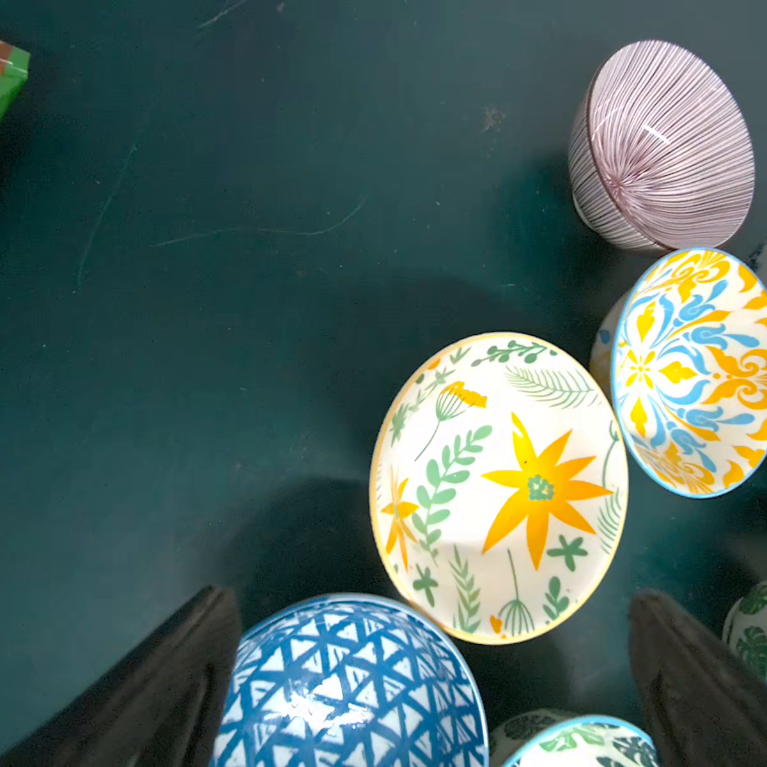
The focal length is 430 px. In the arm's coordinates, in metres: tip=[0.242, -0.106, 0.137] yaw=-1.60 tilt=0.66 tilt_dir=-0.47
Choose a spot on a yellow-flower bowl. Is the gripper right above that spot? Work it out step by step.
Yellow-flower bowl: pixel (498, 489)
Where the gripper would land: (375, 537)
Error right in the image ≈ 0.074 m
Error up in the image ≈ 0.008 m
Image right, in the arm's axes = (cos(yaw), sin(yaw)) = (cos(-1.60), sin(-1.60)) = (-0.029, -1.000)
Image up, in the arm's axes = (-sin(yaw), cos(yaw)) = (1.000, -0.029)
Move = error right × image right + error up × image up = 0.074 × (-0.029, -1.000) + 0.008 × (1.000, -0.029) = (0.006, -0.074) m
Target = tip + move = (0.242, -0.106) + (0.006, -0.074) = (0.248, -0.180) m
Length of the move = √(0.006² + (-0.074)²) = 0.074 m
Lined up (within 0.02 m)? 0.074 ≥ 0.02, so no
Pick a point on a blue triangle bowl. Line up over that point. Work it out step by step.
Blue triangle bowl: pixel (351, 683)
Where the gripper would land: (375, 537)
Error right in the image ≈ -0.003 m
Error up in the image ≈ -0.068 m
Image right, in the arm's axes = (cos(yaw), sin(yaw)) = (cos(-1.60), sin(-1.60)) = (-0.029, -1.000)
Image up, in the arm's axes = (-sin(yaw), cos(yaw)) = (1.000, -0.029)
Move = error right × image right + error up × image up = -0.003 × (-0.029, -1.000) + (-0.068) × (1.000, -0.029) = (-0.068, 0.005) m
Target = tip + move = (0.242, -0.106) + (-0.068, 0.005) = (0.174, -0.101) m
Length of the move = √((-0.068)² + 0.005²) = 0.068 m
Lined up to begin with (within 0.02 m)? 0.068 ≥ 0.02, so no
